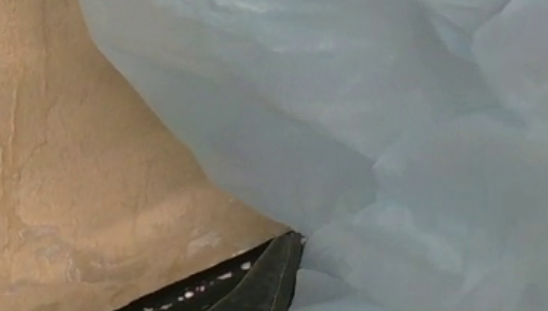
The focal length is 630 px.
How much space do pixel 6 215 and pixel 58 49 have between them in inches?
2.06

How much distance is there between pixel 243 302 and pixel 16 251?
124 millimetres

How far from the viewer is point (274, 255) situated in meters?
0.127

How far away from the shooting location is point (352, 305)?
100mm

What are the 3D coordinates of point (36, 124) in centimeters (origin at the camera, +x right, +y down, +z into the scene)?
(-6.9, -0.9, 19.2)

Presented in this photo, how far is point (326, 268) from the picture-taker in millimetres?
121

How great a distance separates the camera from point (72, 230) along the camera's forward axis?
207mm

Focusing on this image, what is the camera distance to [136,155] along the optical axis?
8.21 inches

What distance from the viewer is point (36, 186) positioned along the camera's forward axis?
19.8cm

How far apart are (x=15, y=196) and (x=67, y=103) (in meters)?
0.032

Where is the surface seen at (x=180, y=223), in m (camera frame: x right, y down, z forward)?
(-0.032, 0.023, 0.224)

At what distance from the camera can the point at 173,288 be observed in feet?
0.757

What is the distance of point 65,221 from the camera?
205 millimetres

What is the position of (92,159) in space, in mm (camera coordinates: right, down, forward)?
(-56, 1, 203)

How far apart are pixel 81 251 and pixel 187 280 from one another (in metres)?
0.041

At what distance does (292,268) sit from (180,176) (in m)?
0.103

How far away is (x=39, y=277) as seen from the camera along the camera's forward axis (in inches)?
8.15
